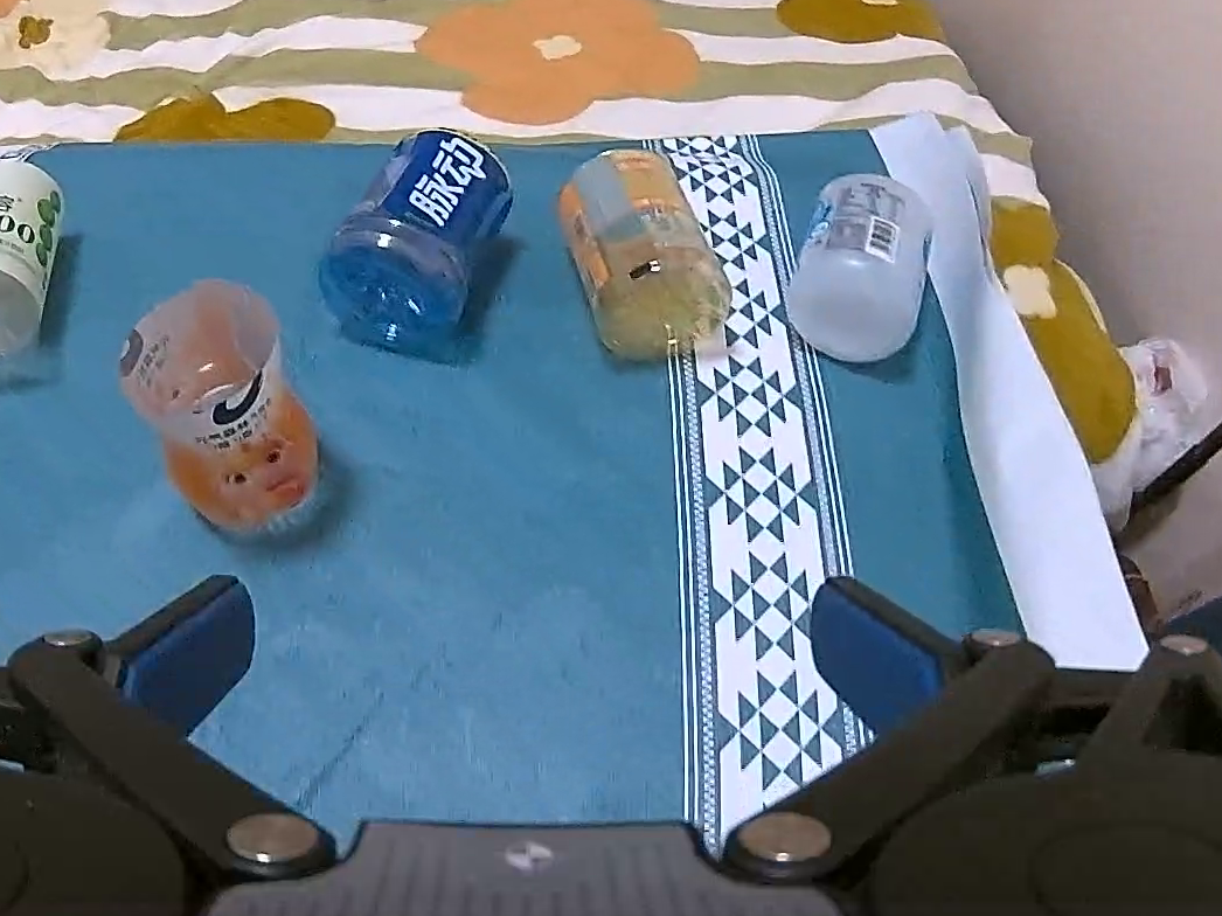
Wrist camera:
Were this image turned on its side counterclockwise, would the blue cup near column 418, row 252 be shown above or below the frosted white cup near column 855, row 270?
Answer:
below
Would pulling the frosted white cup near column 855, row 270 to the right bring it closer to the centre of the photo?
Answer:
no
If the blue cup near column 418, row 252 started tipping sideways toward the yellow-orange cup near column 640, row 258, which side of the blue cup near column 418, row 252, left or right as the camera sees it, would need a brace?
Answer:
right
